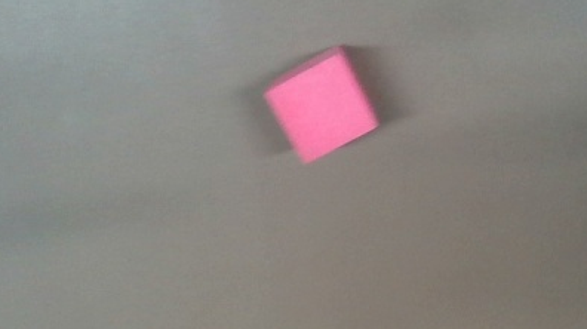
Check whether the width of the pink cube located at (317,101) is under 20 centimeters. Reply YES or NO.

YES

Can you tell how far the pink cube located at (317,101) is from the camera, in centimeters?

40.5 centimeters

